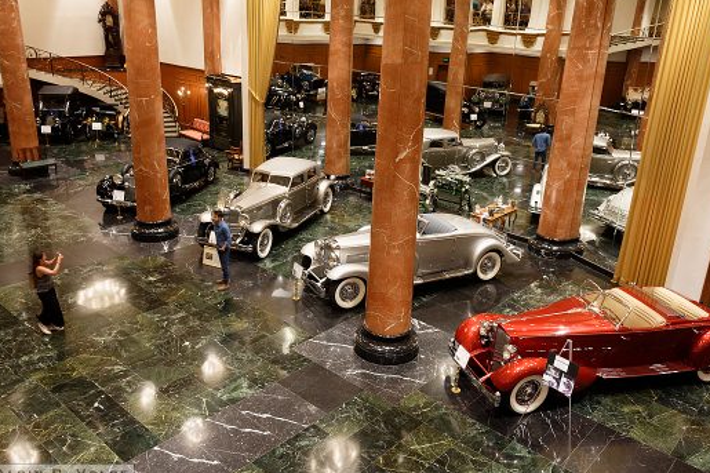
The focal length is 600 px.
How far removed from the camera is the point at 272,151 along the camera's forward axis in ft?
56.0

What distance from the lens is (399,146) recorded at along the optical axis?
6.62 m

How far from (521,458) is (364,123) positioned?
13.1 meters

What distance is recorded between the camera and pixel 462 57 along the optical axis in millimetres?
17085

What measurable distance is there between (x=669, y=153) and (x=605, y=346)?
12.1 ft

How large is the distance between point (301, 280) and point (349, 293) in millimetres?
744

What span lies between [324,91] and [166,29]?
24.0 feet

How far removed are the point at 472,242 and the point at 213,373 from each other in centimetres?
448

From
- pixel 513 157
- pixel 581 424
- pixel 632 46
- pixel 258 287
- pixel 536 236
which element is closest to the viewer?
pixel 581 424

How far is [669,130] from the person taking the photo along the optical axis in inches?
344

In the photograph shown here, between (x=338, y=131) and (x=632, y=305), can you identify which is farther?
(x=338, y=131)

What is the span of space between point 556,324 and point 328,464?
115 inches

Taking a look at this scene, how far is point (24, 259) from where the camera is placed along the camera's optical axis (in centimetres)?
1010

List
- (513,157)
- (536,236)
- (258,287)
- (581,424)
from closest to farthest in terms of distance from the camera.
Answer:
(581,424), (258,287), (536,236), (513,157)

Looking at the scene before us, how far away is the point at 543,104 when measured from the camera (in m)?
21.0

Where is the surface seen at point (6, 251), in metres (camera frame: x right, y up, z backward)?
(-5.92, -0.25, -10.38)

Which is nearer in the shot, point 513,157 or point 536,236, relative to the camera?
point 536,236

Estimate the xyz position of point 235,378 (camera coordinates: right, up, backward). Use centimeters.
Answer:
(-140, -166, -713)

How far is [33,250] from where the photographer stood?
34.5ft

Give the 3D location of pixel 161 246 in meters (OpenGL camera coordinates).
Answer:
(-3.46, -0.17, -10.90)

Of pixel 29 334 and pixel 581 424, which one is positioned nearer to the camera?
pixel 581 424

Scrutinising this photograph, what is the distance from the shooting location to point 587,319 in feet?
22.5

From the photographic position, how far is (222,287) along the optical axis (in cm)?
937
